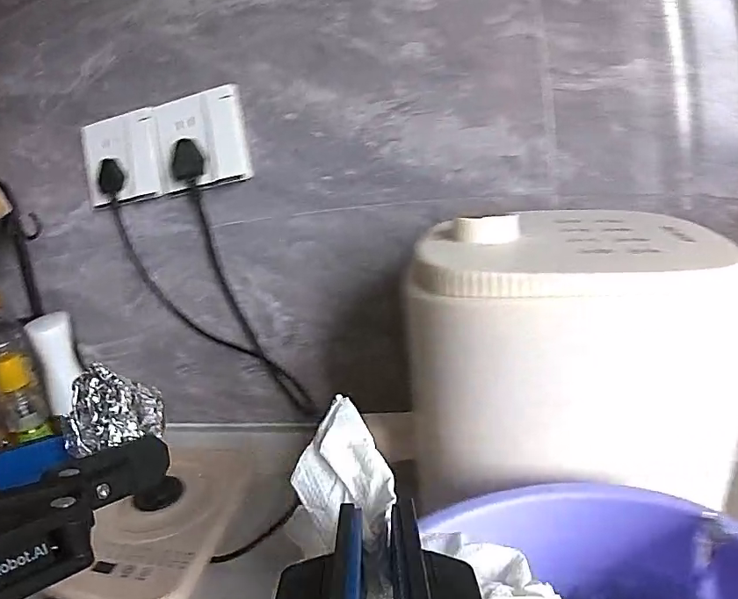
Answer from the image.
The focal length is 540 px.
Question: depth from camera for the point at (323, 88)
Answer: Approx. 43.6cm.

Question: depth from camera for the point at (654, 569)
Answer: Approx. 19.9cm.

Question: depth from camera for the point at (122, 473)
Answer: Approx. 15.7cm.

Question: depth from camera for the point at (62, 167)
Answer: Approx. 49.8cm.

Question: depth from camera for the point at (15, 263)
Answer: Approx. 53.4cm.

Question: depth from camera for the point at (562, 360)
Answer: Approx. 23.0cm.

